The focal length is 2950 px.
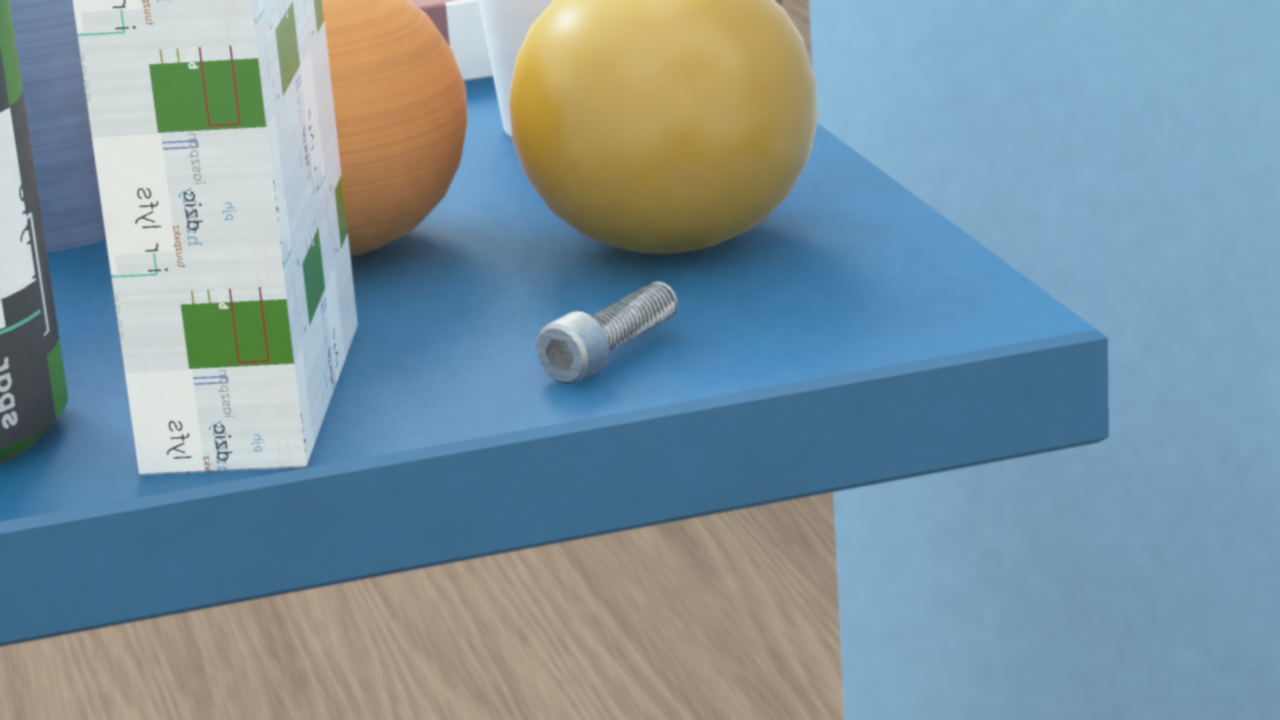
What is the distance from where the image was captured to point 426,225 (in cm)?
82.9

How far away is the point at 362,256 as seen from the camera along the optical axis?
2.649ft

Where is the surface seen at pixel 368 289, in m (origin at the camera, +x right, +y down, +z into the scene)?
(-0.072, -0.019, 0.781)

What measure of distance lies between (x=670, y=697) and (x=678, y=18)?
116.6 centimetres

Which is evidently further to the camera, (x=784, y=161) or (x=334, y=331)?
(x=784, y=161)

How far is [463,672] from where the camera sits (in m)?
1.931

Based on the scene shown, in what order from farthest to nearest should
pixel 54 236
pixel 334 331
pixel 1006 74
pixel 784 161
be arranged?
pixel 1006 74
pixel 54 236
pixel 784 161
pixel 334 331

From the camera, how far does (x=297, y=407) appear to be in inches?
26.12

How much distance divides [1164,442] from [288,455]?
0.555m

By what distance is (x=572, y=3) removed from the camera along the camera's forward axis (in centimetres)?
76.8

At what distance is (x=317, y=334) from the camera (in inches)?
27.25

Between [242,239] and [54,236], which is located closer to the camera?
[242,239]

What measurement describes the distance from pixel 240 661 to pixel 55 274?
118.5cm

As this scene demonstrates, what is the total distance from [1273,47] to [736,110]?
0.320m

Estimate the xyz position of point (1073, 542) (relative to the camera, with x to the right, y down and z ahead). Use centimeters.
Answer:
(18.4, 7.7, 125.2)

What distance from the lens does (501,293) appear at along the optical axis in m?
0.771

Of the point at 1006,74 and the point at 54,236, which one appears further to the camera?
the point at 1006,74

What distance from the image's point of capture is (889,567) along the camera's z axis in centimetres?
149.5

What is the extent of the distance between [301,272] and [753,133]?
0.456 feet

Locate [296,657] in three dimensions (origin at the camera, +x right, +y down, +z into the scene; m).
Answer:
(-0.229, 0.199, 1.969)

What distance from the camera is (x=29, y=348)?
26.72 inches

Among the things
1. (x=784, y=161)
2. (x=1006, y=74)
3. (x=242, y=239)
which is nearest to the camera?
(x=242, y=239)

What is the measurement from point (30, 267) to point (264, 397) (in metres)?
0.064
